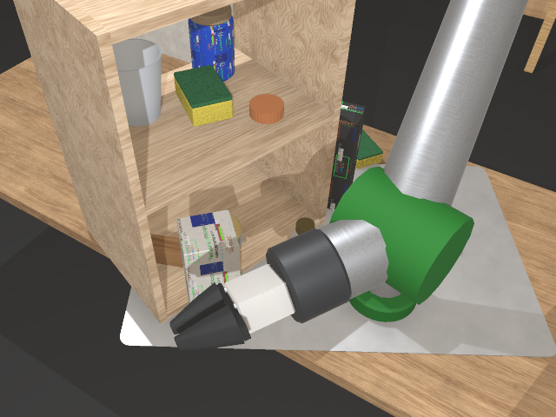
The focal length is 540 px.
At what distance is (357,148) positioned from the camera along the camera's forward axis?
996 millimetres

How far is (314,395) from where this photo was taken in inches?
57.20

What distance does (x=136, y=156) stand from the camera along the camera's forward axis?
2.479 feet

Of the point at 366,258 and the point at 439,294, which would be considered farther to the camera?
the point at 439,294

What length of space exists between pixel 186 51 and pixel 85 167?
5.554ft

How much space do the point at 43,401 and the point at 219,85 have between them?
1057 mm

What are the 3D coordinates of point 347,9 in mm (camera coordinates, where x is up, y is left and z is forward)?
(264, -92, 721)

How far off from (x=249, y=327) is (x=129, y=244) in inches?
15.00

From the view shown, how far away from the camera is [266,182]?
1081 millimetres

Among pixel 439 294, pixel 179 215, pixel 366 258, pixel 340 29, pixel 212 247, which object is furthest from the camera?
pixel 179 215

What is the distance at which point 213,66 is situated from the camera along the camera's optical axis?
0.862 metres

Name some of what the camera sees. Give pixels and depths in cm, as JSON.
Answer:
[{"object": "jar", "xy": [213, 41], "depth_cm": 83.1}, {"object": "cup", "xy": [140, 81], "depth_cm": 74.2}, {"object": "block", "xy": [167, 250], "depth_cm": 89.9}, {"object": "sponge", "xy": [203, 95], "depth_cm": 79.6}]

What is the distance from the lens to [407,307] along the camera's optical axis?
0.862 m

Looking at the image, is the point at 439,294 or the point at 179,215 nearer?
the point at 439,294

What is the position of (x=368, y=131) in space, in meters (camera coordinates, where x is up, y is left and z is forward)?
(0.174, -0.205, 1.233)

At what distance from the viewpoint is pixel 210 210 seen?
102.2 centimetres

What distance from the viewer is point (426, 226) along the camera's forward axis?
0.457 m

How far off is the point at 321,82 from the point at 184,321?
19.16 inches
